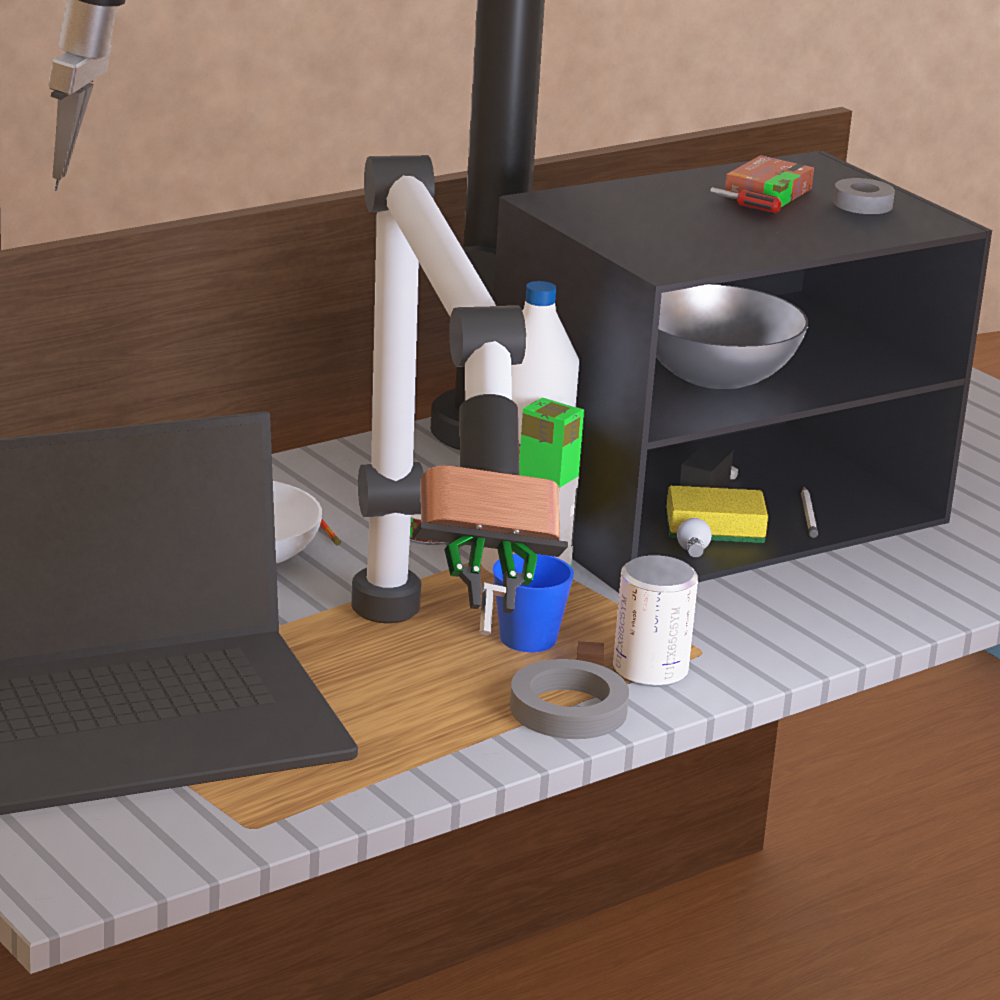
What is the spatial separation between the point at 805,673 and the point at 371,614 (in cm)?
43.6

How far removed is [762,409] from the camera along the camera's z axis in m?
2.789

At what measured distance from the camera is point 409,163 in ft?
8.305

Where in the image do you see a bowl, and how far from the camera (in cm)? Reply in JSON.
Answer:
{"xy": [727, 325], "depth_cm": 292.1}

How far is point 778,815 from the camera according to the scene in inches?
160.97

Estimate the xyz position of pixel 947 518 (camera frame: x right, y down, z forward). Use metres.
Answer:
(0.499, 0.021, 2.977)

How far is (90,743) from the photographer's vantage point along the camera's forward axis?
7.907 ft

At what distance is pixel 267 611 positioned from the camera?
2.618 metres

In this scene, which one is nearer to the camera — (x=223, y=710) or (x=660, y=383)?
(x=223, y=710)

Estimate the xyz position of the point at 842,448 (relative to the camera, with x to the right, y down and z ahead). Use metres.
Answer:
(0.399, -0.060, 3.110)

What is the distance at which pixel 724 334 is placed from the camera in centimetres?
291.9

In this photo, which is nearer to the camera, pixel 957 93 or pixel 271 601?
pixel 271 601

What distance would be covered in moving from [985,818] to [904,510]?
4.148ft

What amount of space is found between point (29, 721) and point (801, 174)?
3.416 ft

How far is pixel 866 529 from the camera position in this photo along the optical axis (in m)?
2.935

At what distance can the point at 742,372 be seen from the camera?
9.139ft

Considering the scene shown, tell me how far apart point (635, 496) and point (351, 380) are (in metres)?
0.572

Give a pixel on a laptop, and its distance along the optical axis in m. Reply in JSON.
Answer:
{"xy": [146, 616], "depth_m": 2.570}

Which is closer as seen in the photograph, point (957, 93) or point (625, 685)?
point (625, 685)
